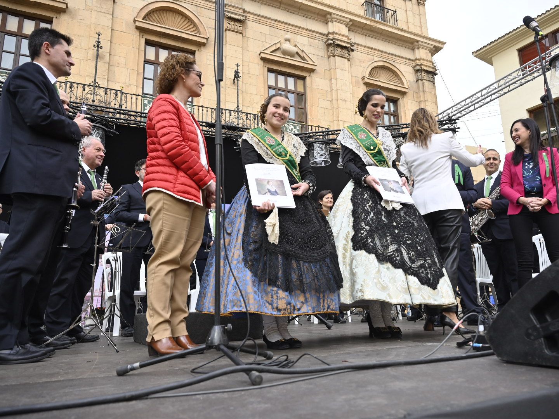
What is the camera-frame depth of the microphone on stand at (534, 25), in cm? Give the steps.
Edge pixels: (524, 17), (542, 35)
Physical span parallel to the image plane ≈ 21.8 cm
Span in the image = √((542 - 524)² + (35 - 17)²) = 25 px
Focal length ≈ 420 px
Depth = focal length × physical span / span in the image = 420 × 21.8 / 25 = 366.2 cm
